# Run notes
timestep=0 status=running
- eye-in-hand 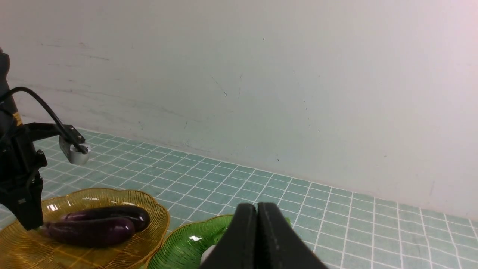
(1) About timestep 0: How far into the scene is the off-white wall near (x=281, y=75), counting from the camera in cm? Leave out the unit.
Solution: 77.2
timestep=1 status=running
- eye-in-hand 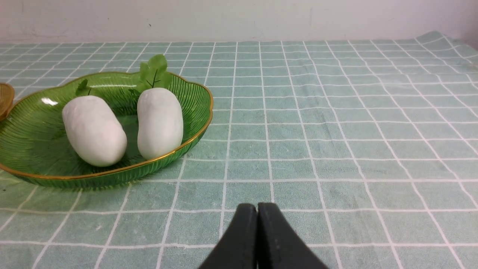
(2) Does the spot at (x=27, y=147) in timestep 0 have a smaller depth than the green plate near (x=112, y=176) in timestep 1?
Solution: No.
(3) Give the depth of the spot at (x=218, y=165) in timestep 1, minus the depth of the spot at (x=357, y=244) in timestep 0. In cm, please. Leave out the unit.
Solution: -23.8
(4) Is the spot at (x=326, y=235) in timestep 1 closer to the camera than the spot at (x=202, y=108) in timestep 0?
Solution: Yes.
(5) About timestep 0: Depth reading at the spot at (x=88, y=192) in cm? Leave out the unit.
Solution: 64.2
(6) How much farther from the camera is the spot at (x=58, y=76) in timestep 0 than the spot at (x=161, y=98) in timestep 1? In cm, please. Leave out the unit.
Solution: 62.4
